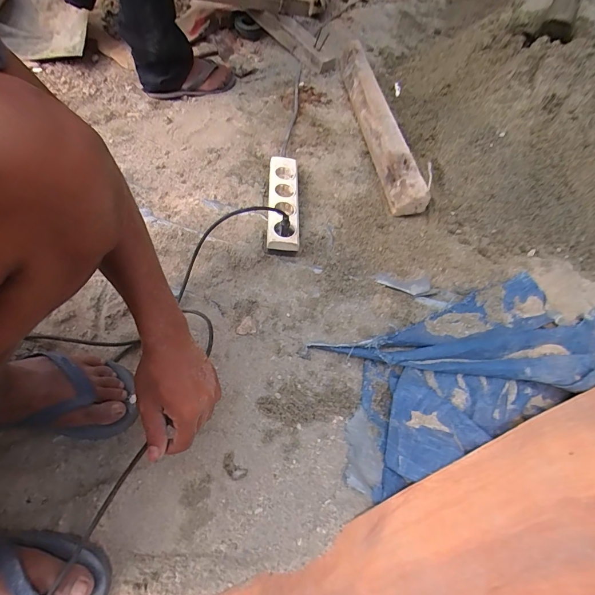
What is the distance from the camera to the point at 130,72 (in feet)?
3.18

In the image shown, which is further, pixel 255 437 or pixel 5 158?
pixel 255 437

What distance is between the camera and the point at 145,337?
35.5 centimetres

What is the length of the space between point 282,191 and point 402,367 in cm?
40.2

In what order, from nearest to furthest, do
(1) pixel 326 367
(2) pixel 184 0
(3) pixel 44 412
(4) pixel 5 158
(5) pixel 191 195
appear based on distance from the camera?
(4) pixel 5 158
(3) pixel 44 412
(1) pixel 326 367
(5) pixel 191 195
(2) pixel 184 0

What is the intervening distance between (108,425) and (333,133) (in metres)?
0.77

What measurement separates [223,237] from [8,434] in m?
0.43

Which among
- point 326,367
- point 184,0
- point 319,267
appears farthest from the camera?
point 184,0

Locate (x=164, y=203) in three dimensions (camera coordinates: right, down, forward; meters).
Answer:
(-0.273, -0.192, 0.712)

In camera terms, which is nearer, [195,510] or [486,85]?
[195,510]

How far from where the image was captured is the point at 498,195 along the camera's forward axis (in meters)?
0.72

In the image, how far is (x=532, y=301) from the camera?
2.106 feet

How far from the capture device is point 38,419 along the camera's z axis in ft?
1.44

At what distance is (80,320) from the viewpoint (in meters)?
0.55

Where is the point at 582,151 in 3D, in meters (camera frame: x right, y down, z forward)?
(0.569, -0.292, 0.692)

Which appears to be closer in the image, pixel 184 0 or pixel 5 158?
pixel 5 158

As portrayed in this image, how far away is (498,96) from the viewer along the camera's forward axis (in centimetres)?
72.8

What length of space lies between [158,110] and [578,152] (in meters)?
0.93

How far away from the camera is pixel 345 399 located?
54.9cm

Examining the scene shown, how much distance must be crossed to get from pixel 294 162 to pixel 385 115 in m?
0.25

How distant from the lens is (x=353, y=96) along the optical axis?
91.0cm

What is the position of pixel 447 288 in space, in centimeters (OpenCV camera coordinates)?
(29.2, -1.7, 67.4)

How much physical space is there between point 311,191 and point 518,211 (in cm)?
43.1
